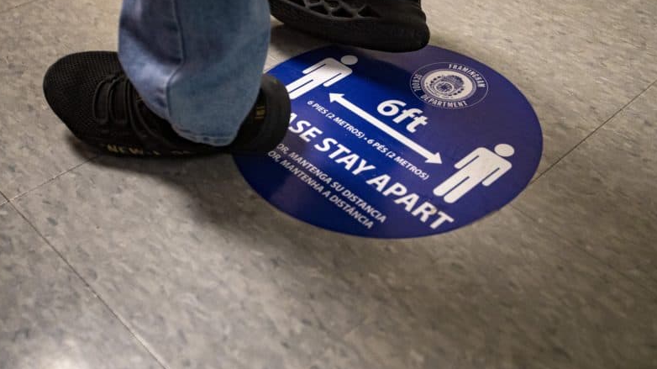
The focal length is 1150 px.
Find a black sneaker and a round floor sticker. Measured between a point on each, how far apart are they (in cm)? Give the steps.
Black sneaker: pixel (139, 126), depth: about 122.5 cm
Round floor sticker: pixel (396, 142), depth: about 128.9 cm
Difference in the image plane: about 27.7 cm
Depth difference = 128.9 - 122.5 = 6.4 cm
Straight-line distance = sqrt(difference in the image plane^2 + depth difference^2) = sqrt(27.7^2 + 6.4^2) = 28.4 cm
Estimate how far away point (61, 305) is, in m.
1.113
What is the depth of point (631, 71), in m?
1.422
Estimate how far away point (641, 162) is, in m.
1.281
